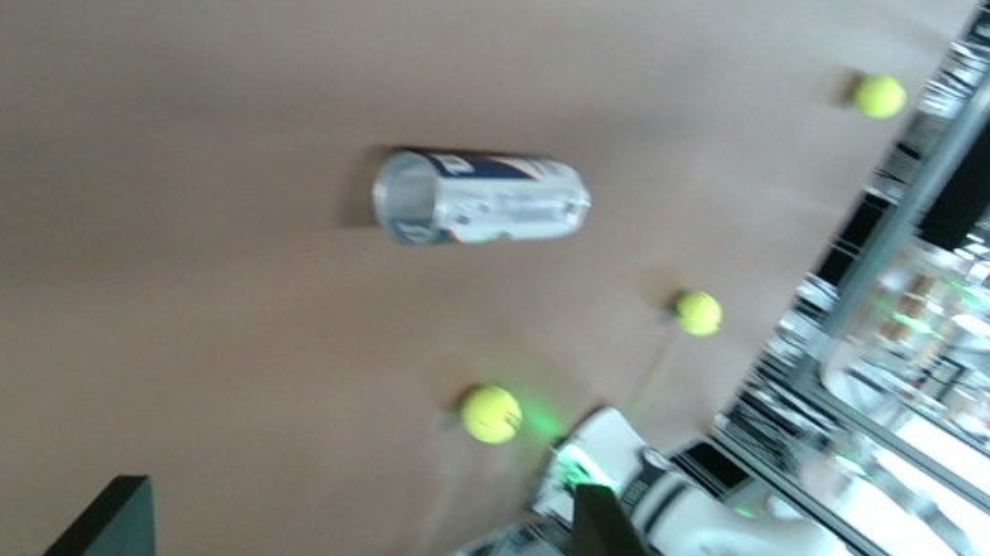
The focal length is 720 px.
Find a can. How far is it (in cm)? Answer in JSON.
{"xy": [437, 197], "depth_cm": 55.6}
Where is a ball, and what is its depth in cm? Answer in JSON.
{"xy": [490, 411], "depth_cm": 84.1}
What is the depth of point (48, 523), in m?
0.558
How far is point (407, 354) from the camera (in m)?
0.748
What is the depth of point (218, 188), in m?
0.500
